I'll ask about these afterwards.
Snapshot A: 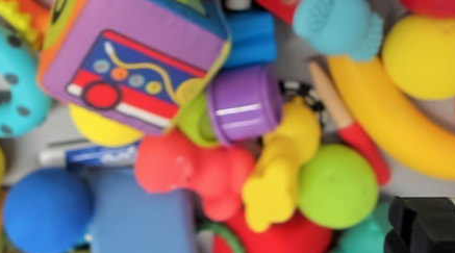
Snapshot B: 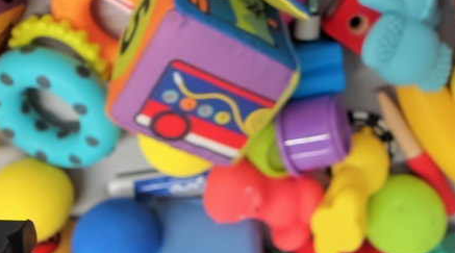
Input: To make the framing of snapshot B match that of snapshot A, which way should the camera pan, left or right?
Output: right
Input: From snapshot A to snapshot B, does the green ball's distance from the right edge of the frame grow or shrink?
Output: shrink
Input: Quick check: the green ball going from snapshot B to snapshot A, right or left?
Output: left
